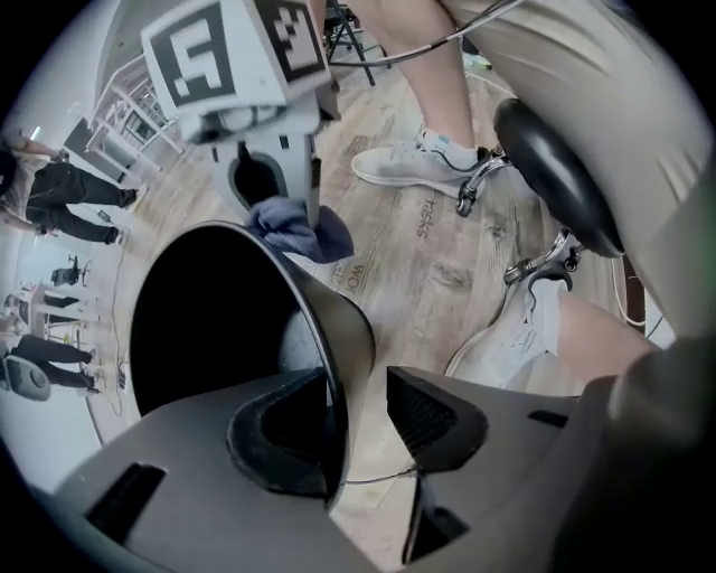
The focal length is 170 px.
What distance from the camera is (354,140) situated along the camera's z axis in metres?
0.426

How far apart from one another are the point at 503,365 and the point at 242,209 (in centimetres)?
39.4

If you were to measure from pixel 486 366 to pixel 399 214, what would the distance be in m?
0.334

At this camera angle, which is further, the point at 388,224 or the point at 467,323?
the point at 388,224

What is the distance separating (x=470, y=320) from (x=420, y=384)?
290mm

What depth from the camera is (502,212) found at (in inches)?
12.76

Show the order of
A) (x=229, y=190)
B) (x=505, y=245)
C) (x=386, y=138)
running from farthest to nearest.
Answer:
(x=386, y=138), (x=505, y=245), (x=229, y=190)

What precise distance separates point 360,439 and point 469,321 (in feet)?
1.026

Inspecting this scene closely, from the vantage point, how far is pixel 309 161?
4.02 inches

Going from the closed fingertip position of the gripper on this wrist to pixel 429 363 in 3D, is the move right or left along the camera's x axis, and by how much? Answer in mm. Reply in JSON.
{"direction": "right", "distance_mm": 121}

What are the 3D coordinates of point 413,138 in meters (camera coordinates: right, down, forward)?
(0.168, -0.457, 0.408)

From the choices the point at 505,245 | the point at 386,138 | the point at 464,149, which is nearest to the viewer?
the point at 464,149

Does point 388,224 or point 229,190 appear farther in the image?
point 388,224

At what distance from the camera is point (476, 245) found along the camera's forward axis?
316 mm

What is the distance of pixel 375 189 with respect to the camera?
0.371 meters

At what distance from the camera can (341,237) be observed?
0.166 metres

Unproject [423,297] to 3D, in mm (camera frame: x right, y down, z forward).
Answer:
(123, 20, 308)

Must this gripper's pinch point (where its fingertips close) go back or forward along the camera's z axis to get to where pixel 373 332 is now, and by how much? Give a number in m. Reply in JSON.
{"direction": "forward", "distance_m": 0.196}

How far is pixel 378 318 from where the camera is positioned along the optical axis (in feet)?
1.017

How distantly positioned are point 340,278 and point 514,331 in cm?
31.4

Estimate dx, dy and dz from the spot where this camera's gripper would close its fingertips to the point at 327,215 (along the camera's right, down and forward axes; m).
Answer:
(-0.040, -0.125, 0.052)

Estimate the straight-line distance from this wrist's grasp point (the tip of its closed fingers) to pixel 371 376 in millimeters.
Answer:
213

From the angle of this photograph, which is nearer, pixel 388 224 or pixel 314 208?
pixel 314 208

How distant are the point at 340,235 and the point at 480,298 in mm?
300

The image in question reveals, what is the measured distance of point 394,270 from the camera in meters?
0.325

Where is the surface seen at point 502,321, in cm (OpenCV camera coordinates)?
(23.8, 5.9, 22.7)

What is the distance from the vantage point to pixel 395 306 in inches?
12.25
